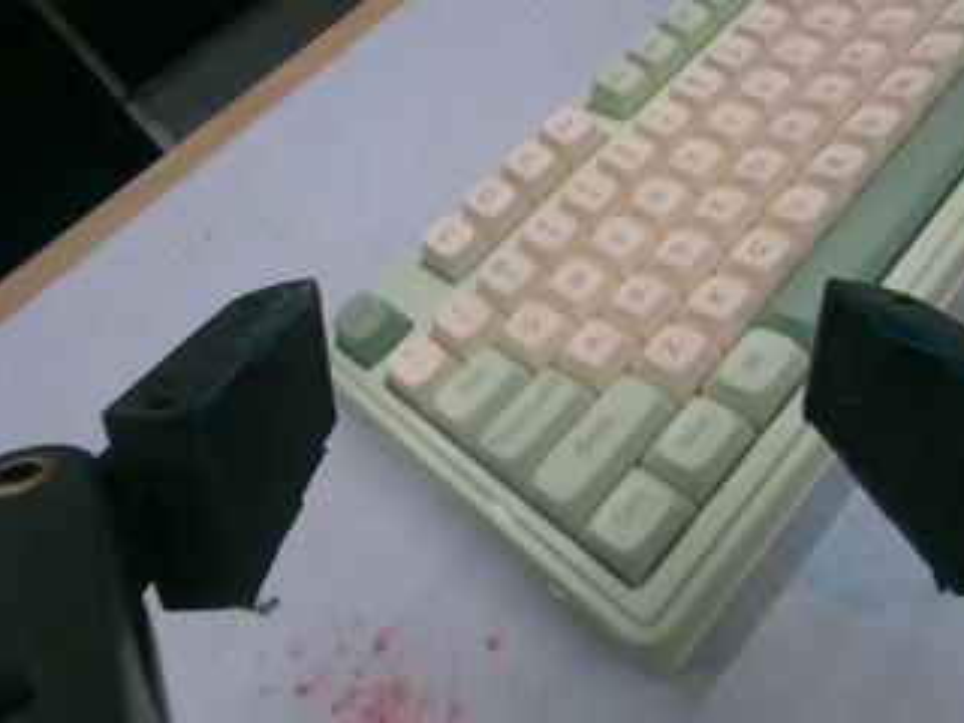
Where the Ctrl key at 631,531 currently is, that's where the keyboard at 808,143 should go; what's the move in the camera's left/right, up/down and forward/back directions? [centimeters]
6.1 cm left, then 10.2 cm down, then 5.2 cm back
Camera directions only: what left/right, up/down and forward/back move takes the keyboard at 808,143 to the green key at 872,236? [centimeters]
0.5 cm right, then 3.3 cm down, then 2.6 cm back
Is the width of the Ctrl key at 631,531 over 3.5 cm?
no
